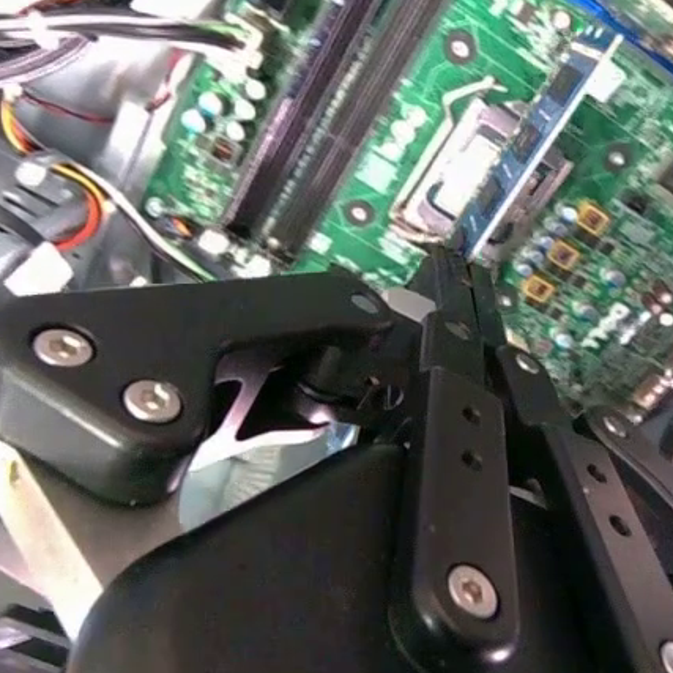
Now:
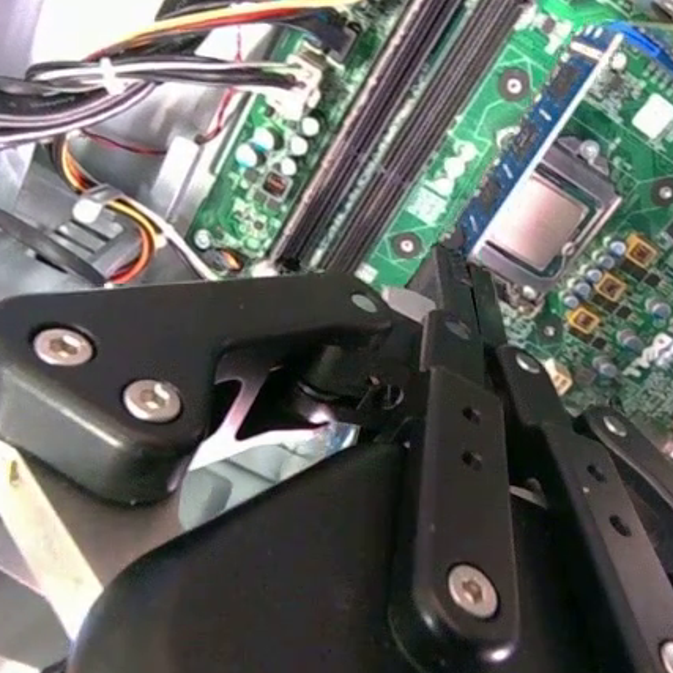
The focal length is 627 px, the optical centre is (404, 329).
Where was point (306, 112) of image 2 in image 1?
[251, 75]
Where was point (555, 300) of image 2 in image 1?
[509, 269]
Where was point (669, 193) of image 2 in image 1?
[619, 158]
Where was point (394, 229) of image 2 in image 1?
[345, 196]
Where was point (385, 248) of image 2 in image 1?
[337, 216]
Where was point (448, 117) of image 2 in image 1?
[394, 80]
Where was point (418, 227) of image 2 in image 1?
[369, 195]
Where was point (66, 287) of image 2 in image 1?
[2, 245]
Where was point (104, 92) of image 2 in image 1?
[36, 46]
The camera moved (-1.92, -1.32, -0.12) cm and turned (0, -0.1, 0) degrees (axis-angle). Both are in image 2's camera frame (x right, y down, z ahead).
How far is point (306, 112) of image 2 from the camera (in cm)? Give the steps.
Match in image 1: (251, 75)
Lens distortion: small
Without the rotation = (251, 75) rotated by (0, 0.1, 0) degrees = (252, 75)
Parallax in x = 252 - 306 = -54 px
Pixels from centre = 252 - 404 = -152 px
Depth = (focal length × move right - pixels from centre × move ahead) / parallax = (627 × (-1.92) - (-152) × (-0.12)) / (-54) = (-1203.84 - 18.24) / (-54) = -1222.08 / (-54) = 22.6 cm
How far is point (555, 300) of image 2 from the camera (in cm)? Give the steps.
Match in image 1: (509, 269)
Lens distortion: small
Without the rotation = (509, 269) rotated by (0, 0.1, 0) degrees = (510, 269)
Parallax in x = 510 - 555 = -45 px
Pixels from centre = 510 - 404 = 106 px
Depth = (focal length × move right - pixels from centre × move ahead) / parallax = (627 × (-1.92) - 106 × (-0.12)) / (-45) = (-1203.84 - (-12.72)) / (-45) = -1191.12 / (-45) = 26.5 cm
